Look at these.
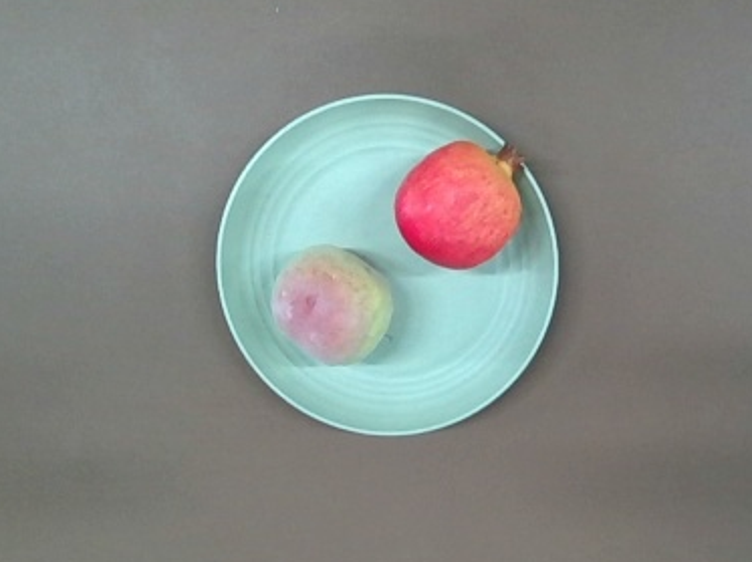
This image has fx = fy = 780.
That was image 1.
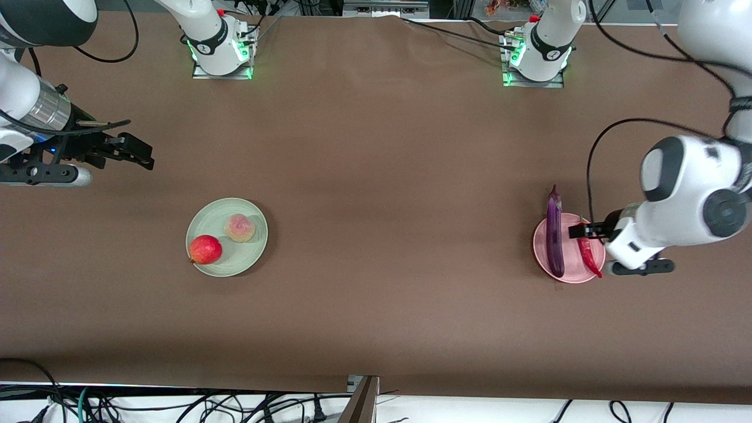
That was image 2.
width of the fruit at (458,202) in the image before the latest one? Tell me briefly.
7.6 cm wide.

